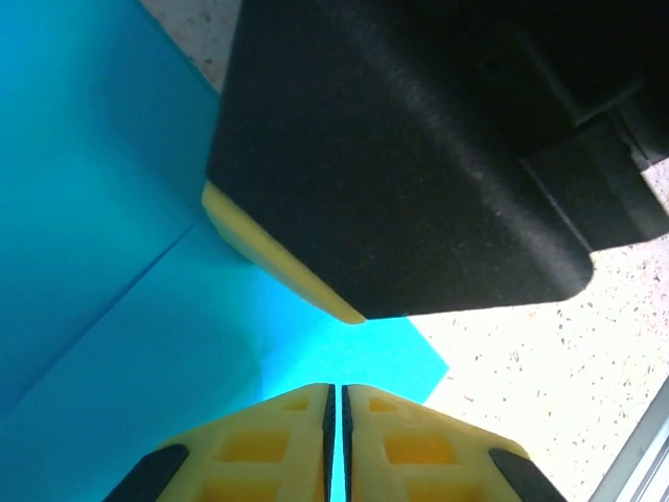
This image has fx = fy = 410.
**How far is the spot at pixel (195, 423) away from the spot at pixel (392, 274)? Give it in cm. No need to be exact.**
roughly 7cm

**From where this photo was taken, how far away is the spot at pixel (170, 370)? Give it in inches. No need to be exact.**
roughly 4in

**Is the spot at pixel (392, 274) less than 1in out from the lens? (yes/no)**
no

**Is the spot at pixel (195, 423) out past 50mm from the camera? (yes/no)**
yes

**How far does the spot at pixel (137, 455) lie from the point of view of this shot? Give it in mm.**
roughly 96mm

